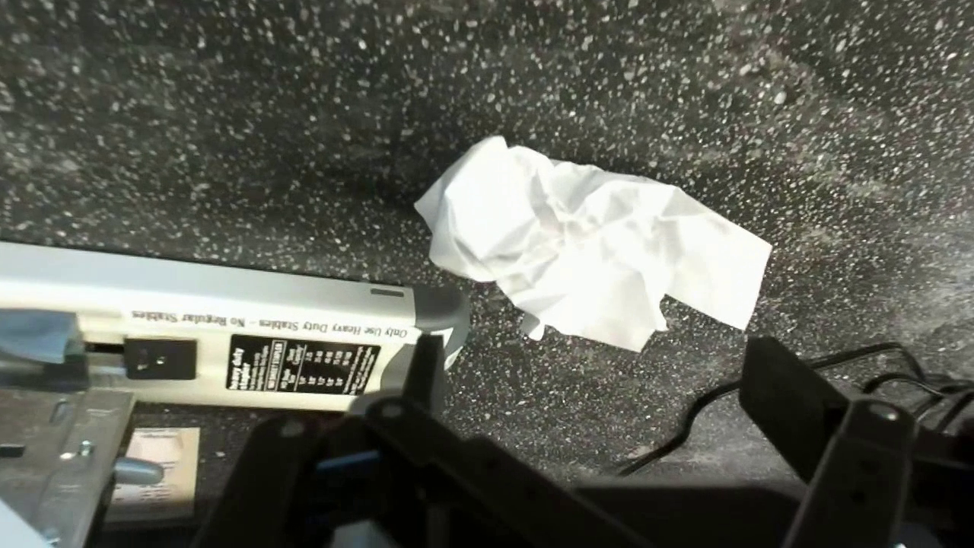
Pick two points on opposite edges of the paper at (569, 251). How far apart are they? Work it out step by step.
True size ≈ 13.9 cm
Endpoints: (416, 209), (755, 304)
Apparent size = √((755 - 416)² + (304 - 209)²) = 352 px
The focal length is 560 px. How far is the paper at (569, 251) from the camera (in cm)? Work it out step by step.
Depth = focal length · true size / apparent size = 560 · 13.9 / 352 = 22.1 cm
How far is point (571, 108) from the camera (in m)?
0.21
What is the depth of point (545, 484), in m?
0.08
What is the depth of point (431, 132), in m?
0.20
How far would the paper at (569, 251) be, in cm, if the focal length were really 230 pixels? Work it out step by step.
Depth = focal length · true size / apparent size = 230 · 13.9 / 352 = 9.1 cm
